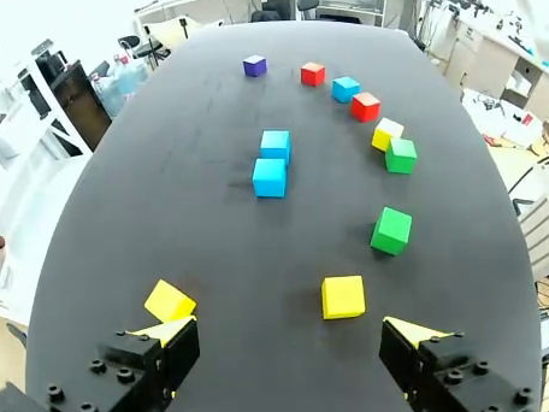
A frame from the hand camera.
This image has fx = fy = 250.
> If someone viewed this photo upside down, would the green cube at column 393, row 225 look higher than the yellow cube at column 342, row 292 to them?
No
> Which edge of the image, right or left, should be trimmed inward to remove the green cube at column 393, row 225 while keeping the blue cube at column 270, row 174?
Right
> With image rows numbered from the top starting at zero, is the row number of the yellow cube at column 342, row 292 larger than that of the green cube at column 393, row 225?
Yes
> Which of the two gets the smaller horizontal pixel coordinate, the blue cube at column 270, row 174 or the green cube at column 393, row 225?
The blue cube
